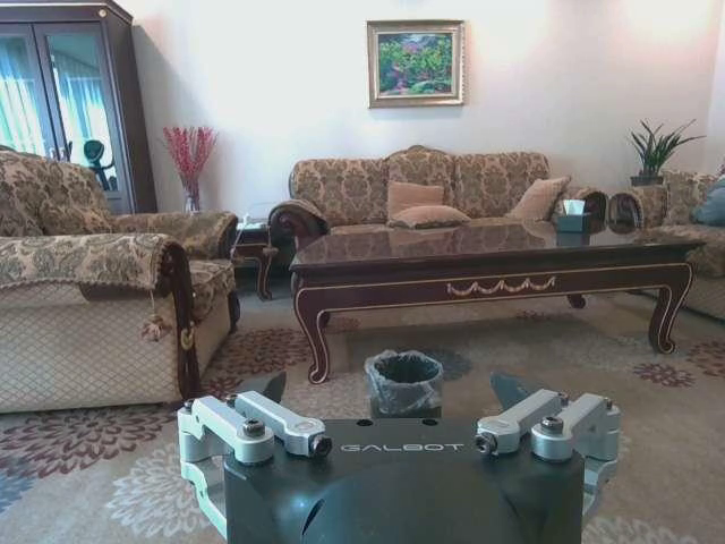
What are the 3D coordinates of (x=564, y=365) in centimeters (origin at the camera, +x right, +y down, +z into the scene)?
(86.4, 37.8, 192.1)

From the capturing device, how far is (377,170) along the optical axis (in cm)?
353.9

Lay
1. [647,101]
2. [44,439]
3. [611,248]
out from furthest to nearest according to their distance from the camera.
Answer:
[647,101] → [611,248] → [44,439]

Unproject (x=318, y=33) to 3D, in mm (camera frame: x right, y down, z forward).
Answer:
(-364, -1952, 3543)

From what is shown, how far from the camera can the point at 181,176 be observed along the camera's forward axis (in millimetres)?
3528

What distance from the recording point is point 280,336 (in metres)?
2.436

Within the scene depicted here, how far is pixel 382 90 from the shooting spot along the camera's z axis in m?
3.668

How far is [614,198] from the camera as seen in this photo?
9.546ft

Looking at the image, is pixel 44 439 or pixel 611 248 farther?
pixel 611 248

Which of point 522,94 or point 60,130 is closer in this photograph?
point 60,130

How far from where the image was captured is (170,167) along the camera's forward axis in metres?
3.684

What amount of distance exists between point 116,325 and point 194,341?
278 millimetres

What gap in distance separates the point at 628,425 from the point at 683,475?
0.246 meters

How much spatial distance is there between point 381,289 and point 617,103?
333.0cm

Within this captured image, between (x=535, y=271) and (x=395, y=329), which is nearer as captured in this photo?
(x=535, y=271)

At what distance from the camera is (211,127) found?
363.9cm

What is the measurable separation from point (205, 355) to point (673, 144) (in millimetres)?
3892

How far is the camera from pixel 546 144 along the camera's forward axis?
3864mm

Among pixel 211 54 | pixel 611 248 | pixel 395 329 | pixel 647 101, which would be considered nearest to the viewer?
pixel 611 248

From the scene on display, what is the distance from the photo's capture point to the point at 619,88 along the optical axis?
149.91 inches

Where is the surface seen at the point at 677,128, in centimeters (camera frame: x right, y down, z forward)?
(276.6, -131.9, 390.7)

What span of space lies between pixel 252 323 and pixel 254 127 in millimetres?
1821

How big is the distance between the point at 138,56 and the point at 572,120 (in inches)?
142.24
